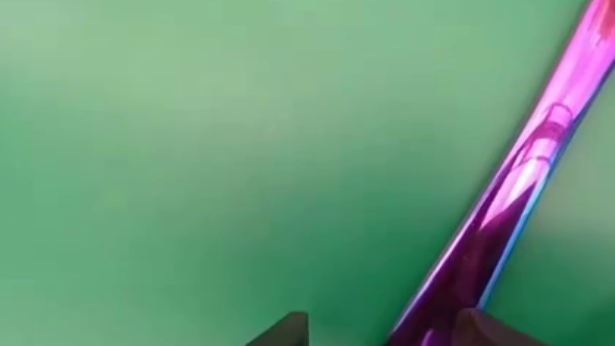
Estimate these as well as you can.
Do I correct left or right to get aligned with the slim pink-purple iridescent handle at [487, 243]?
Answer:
right
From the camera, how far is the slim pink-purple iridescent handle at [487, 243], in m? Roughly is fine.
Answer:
0.10 metres
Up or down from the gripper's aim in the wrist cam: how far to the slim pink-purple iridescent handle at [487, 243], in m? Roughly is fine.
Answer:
0.02 metres up
